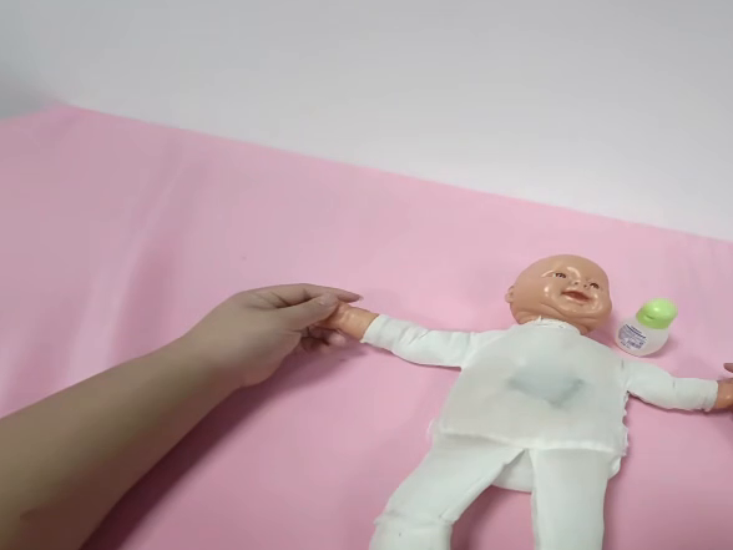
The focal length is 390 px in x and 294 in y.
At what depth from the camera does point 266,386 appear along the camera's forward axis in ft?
1.436

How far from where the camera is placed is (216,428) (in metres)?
0.404

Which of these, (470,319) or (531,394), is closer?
(531,394)

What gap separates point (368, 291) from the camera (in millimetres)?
544

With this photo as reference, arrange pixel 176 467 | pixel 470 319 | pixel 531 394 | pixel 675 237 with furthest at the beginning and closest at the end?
1. pixel 675 237
2. pixel 470 319
3. pixel 176 467
4. pixel 531 394

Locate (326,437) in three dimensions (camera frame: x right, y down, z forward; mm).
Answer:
(-40, 186, 375)

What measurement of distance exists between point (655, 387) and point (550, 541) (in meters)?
0.216

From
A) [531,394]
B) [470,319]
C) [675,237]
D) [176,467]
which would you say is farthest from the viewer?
[675,237]

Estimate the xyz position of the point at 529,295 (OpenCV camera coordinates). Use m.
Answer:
(0.149, 0.019, 0.382)

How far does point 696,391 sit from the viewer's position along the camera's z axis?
0.281 m

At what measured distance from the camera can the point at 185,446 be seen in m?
0.391

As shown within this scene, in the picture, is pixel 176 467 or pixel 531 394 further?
pixel 176 467

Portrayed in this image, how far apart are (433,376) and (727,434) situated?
0.329m

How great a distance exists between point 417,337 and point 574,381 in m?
0.173

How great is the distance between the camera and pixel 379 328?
41.8 centimetres

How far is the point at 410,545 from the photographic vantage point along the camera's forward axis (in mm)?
221

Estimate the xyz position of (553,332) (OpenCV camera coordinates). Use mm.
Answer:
(166, 66, 352)

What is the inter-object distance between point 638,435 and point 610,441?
0.087 meters

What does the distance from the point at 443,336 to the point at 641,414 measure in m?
0.238

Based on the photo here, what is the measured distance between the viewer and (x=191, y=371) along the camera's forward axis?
0.365 m

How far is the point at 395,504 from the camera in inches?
10.00

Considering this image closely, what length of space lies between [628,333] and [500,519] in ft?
0.937
